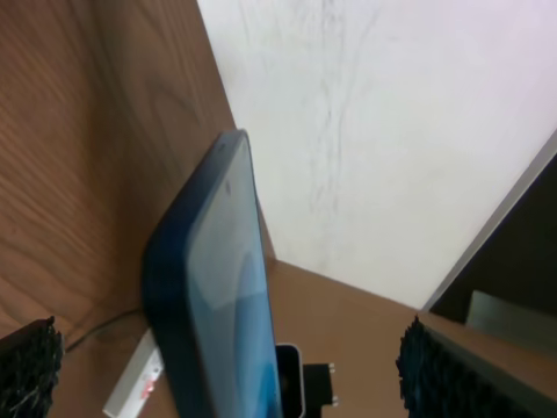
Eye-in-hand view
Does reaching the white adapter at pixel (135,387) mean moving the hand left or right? The answer is left.
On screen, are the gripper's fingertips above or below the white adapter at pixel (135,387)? In the image, the gripper's fingertips are above the white adapter at pixel (135,387).
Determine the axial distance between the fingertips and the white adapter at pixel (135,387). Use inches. 10.0 inches or so.
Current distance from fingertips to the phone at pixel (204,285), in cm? 3.5 centimetres in a straight line.
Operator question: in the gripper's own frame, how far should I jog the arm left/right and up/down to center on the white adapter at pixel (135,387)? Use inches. You'd move 4.9 inches to the left and 13.2 inches down.
